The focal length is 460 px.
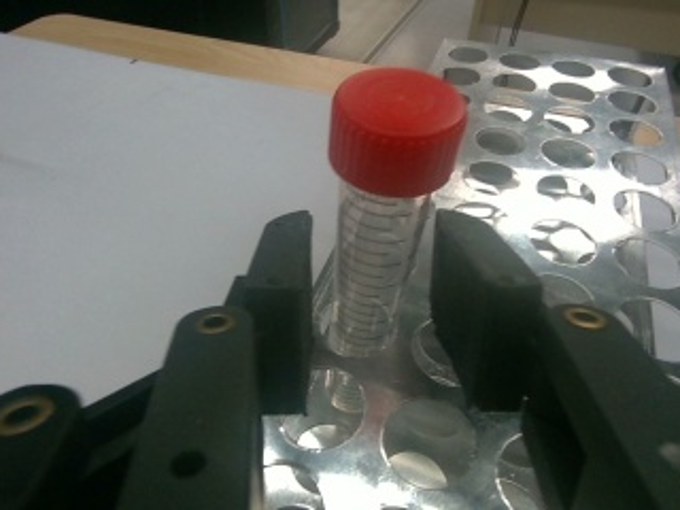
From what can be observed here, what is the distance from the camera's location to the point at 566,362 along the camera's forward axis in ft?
0.20

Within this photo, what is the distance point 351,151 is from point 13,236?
0.24 meters

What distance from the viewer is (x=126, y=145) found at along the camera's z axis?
0.29 meters

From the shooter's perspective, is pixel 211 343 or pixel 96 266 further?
pixel 96 266

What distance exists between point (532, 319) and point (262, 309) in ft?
0.14

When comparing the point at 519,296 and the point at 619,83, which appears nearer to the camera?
the point at 519,296

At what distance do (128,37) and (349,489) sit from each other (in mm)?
499

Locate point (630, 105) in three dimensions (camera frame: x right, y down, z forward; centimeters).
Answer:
(11.7, -6.1, 18.6)

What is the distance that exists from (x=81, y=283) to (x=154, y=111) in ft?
0.51

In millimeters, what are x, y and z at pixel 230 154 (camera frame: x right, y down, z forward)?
(-69, -63, 288)

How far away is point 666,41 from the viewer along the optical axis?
115.7 cm

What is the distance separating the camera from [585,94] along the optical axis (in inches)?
7.56

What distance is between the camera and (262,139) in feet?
0.98

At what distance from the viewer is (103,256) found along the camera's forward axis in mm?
229

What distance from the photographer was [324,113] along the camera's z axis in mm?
322

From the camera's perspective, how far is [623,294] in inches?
4.77

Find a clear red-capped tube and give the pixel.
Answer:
(385, 200)

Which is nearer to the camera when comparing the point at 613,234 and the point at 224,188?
the point at 613,234
